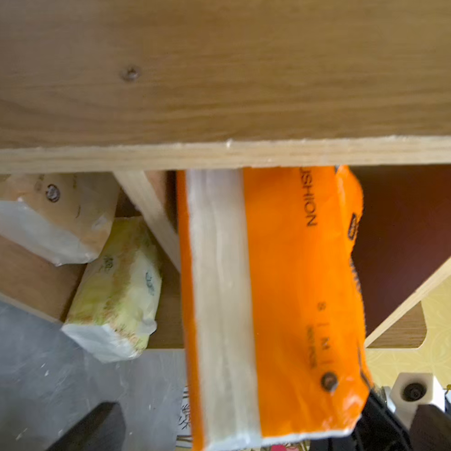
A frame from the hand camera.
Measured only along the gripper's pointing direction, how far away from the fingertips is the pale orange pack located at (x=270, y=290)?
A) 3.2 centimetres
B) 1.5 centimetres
A)
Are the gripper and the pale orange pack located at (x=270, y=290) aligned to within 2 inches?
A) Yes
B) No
A)
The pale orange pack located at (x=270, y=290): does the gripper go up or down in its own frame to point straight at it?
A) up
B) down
A)
